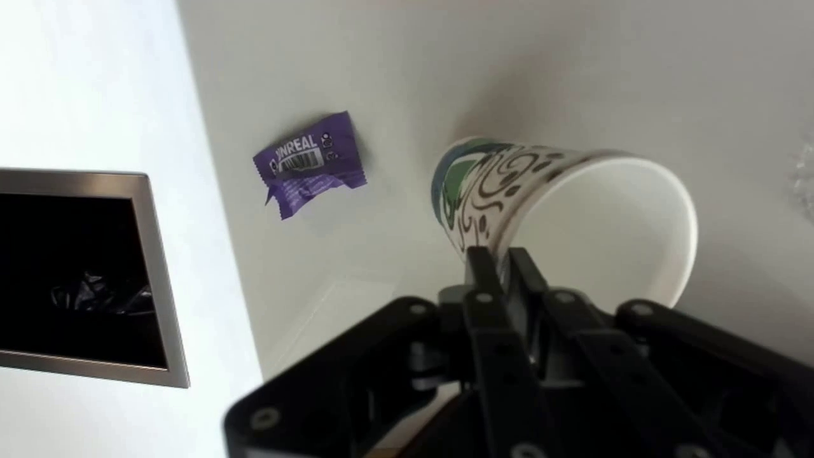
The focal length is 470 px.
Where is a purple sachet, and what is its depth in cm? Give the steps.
Position in the image: (306, 164)
Edge pixels: (266, 184), (356, 146)
Apparent size = √((356 − 266)² + (184 − 146)²) = 98 px
Physical size ≈ 6.5 cm
Depth = focal length × physical size ÷ apparent size = 470 × 6.5 ÷ 98 = 31.2 cm
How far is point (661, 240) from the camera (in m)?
0.20
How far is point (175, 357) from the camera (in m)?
0.39
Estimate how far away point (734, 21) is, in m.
0.25
